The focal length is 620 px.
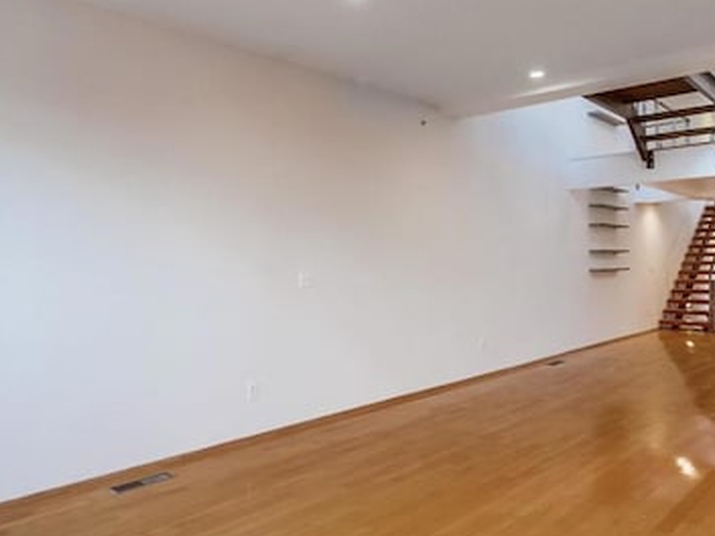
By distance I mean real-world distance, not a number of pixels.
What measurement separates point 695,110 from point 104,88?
621 centimetres

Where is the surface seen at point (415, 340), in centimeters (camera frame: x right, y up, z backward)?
(52, -65, -571)

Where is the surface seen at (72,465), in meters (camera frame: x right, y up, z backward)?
(-1.57, -1.08, -3.40)

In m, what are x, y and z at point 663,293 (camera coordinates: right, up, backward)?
(5.24, -0.41, -10.82)

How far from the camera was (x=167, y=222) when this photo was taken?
12.5 ft

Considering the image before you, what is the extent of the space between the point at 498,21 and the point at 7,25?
2.78 m

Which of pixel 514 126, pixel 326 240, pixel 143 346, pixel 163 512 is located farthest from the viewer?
pixel 514 126

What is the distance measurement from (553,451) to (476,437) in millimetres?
560

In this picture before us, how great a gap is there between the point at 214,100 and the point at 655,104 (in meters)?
6.06

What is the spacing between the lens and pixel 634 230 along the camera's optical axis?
9.74 m

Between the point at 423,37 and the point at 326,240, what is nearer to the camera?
the point at 423,37

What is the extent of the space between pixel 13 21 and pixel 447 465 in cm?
352

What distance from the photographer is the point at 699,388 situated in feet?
19.5

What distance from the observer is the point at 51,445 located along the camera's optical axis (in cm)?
332

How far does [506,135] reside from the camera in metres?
6.94

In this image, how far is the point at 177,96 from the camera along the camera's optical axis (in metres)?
3.87

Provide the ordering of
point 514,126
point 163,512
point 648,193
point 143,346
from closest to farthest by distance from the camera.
point 163,512 → point 143,346 → point 514,126 → point 648,193

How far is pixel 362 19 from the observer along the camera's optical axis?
3.69 m

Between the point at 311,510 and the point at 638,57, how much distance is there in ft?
12.4

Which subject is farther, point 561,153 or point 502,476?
point 561,153

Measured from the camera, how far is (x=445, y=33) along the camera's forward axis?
3.94 metres

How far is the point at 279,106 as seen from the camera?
14.7 feet

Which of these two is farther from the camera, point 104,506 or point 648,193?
point 648,193
